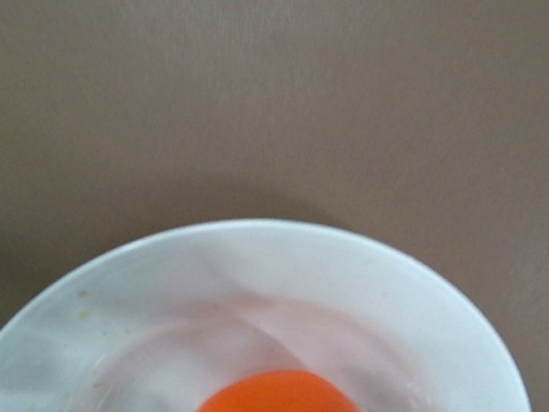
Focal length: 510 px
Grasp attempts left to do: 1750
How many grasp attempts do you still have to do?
I still have 1750 grasp attempts to do.

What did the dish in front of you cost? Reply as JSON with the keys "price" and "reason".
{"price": null, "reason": "I can't tell what the dish cost from a photo."}

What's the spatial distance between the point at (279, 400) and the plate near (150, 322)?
The distance is about 5.8 centimeters.

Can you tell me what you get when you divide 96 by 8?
Dividing 96 by 8 gives 12.

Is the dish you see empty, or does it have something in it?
It has something in it.

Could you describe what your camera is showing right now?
A white dish with a smooth, bright orange object in it sits on a plain brown surface, with the lower part of the dish cut off by the edge of the picture.

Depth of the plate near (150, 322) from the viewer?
It's roughly 18.8 centimeters from the lens.

